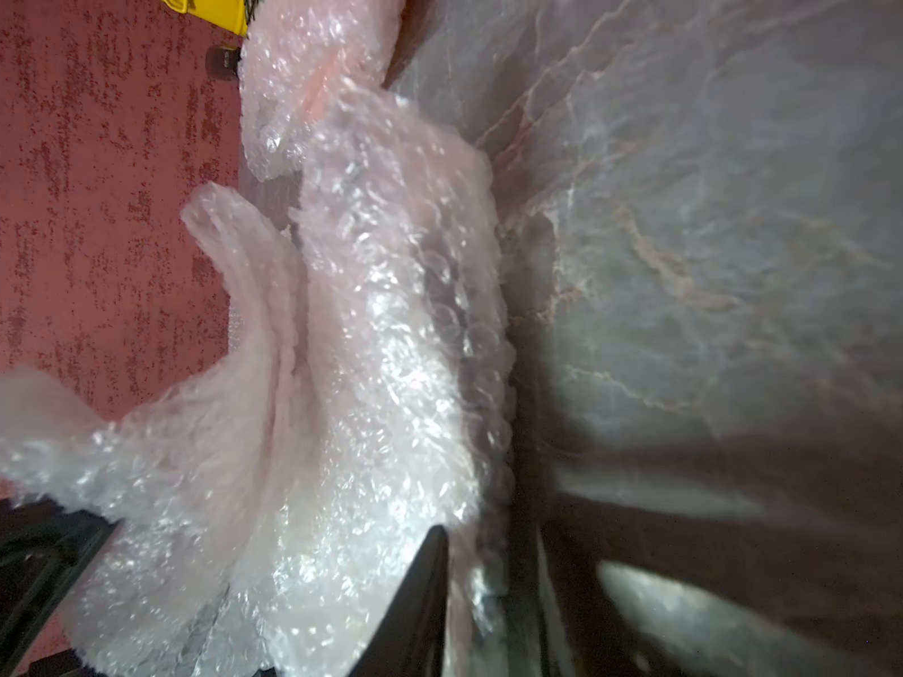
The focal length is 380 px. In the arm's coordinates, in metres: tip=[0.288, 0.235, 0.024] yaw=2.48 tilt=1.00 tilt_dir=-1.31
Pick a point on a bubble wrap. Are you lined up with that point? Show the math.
Bubble wrap: pixel (314, 40)
Going straight down, the gripper lands at: (488, 548)
Gap right in the picture ≈ -0.067 m
Gap up in the picture ≈ 0.154 m
Picture right, in the arm's axes = (cos(yaw), sin(yaw)) = (cos(2.48), sin(2.48)) = (-0.789, 0.614)
Picture up, in the arm's axes = (-sin(yaw), cos(yaw)) = (-0.614, -0.789)
Move = gap right × picture right + gap up × picture up = -0.067 × (-0.789, 0.614) + 0.154 × (-0.614, -0.789) = (-0.042, -0.163) m
Goal = tip + move = (0.288, 0.235) + (-0.042, -0.163) = (0.246, 0.072) m
Length of the move = √((-0.042)² + (-0.163)²) = 0.168 m
Lined up (within 0.02 m)? 0.168 ≥ 0.02, so no
